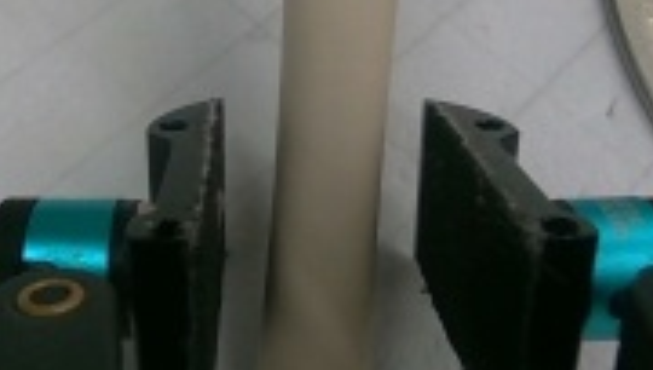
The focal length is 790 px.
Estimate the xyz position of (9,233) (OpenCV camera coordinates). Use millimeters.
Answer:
(-30, 5, 73)

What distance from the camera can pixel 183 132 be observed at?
0.09 m

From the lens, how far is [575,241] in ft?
0.22

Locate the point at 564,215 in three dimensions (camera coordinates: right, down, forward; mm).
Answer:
(20, 3, 70)

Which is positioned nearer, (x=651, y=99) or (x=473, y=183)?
(x=473, y=183)

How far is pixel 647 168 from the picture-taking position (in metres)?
0.12

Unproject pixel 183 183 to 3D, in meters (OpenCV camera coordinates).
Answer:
(-0.014, 0.000, 0.076)

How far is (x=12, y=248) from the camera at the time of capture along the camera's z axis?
0.237 ft

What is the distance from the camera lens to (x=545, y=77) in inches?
5.09

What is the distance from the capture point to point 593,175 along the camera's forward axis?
0.402ft

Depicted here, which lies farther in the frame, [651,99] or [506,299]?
[651,99]

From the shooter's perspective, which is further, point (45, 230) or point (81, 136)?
point (81, 136)

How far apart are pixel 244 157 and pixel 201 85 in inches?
0.56

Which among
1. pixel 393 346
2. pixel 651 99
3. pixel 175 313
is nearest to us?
pixel 175 313

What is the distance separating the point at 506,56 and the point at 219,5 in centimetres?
4.7

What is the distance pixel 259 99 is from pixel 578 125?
0.05 m

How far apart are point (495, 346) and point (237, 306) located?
0.03m

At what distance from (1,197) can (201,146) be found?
0.140 feet

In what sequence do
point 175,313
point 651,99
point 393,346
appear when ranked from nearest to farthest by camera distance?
point 175,313, point 393,346, point 651,99

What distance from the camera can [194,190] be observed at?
7.4 centimetres

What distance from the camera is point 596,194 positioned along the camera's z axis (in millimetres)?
121

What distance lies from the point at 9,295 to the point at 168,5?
0.242ft

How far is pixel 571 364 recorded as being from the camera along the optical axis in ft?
0.24
